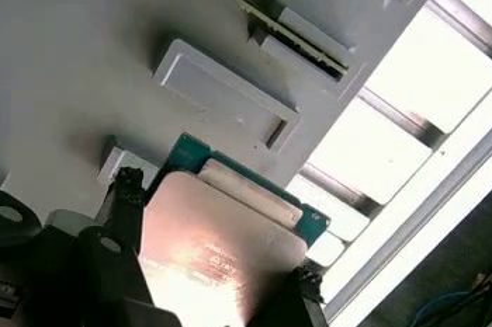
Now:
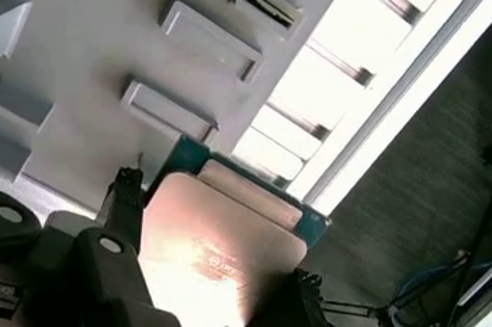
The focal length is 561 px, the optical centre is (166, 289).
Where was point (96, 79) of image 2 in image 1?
[66, 142]
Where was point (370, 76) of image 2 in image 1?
[441, 136]
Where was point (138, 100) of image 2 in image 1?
hidden
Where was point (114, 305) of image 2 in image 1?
on the gripper
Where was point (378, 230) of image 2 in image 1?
hidden
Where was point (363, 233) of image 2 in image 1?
hidden
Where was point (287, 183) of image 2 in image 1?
[322, 269]
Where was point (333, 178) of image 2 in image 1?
[384, 265]
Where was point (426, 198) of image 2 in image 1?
hidden
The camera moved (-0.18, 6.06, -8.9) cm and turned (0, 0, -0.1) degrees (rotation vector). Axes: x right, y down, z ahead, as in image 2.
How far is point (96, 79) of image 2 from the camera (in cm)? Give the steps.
Match in image 1: (66, 142)
Lens distortion: small
Without the rotation = (66, 142) rotated by (0, 0, 0.1) degrees = (66, 142)
Parallax in y = 142 - 79 = 63 px
Pixels from centre = 142 - 289 = -147 px
Depth = (focal length * move down - pixels from centre * move ahead) / parallax = (561 * 6.06 - (-147) * (-8.9)) / 63 = (3399.66 - 1308.3) / 63 = 2091.36 / 63 = 33.2 cm
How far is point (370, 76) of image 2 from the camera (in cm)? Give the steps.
Match in image 1: (441, 136)
Lens distortion: small
Without the rotation = (441, 136) rotated by (0, 0, 0.1) degrees = (441, 136)
Parallax in x = 441 - 370 = 71 px
Pixels from centre = 441 - 166 = 275 px
Depth = (focal length * move right - pixels from centre * move ahead) / parallax = (561 * (-0.18) - 275 * (-8.9)) / 71 = (-100.98 - (-2447.5)) / 71 = 2346.52 / 71 = 33.0 cm
